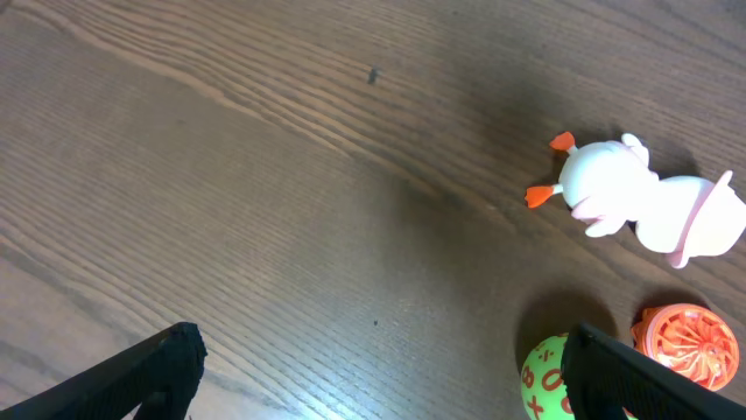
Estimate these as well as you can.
If the robot picked up the pink toy seen at [688, 210], it would carry it to the green ball seen at [542, 385] by moving it to the left in the frame.
In image terms, the vertical direction the pink toy seen at [688, 210] must move to reach the green ball seen at [542, 385] is down.
